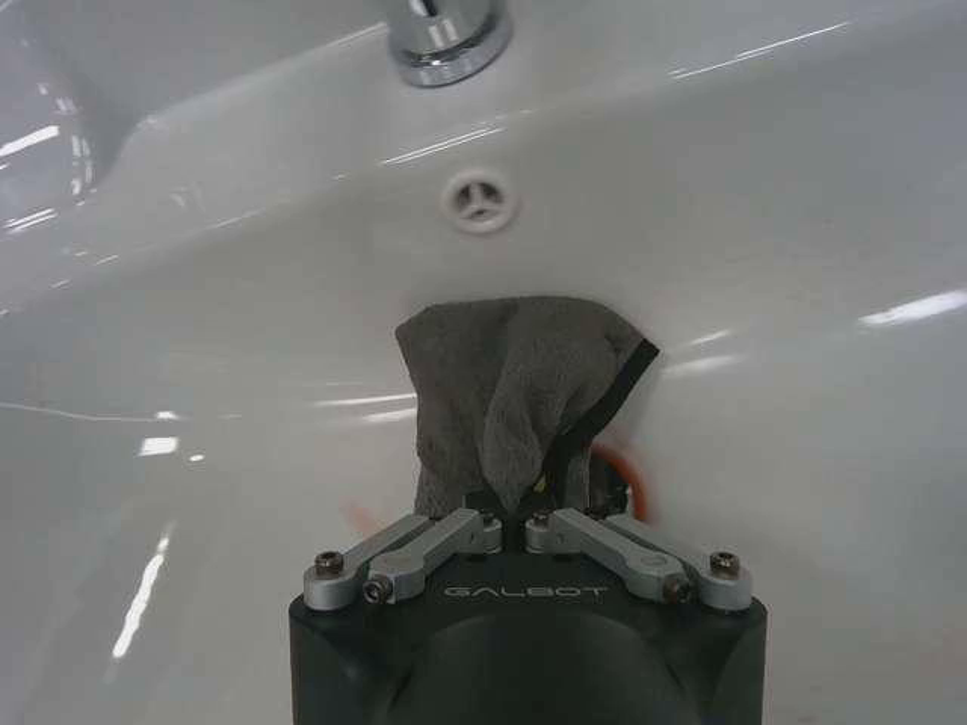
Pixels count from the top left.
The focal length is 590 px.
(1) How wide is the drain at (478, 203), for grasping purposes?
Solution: 28 mm
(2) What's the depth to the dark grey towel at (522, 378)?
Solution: 198 mm
